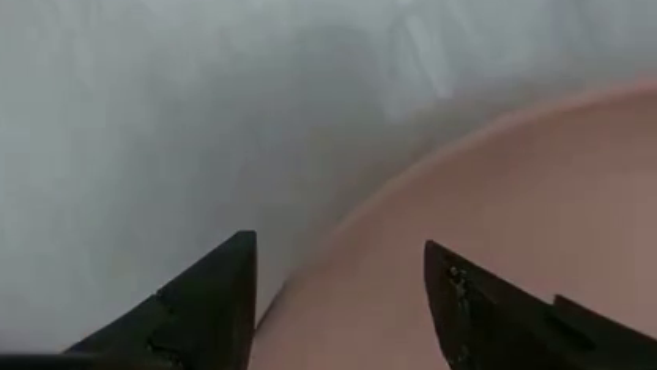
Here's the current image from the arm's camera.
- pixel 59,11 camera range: 12.1 centimetres
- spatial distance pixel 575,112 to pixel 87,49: 12.4 centimetres
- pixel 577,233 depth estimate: 14.0 centimetres
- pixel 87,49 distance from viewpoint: 12.4 centimetres
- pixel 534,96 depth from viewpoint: 12.9 centimetres
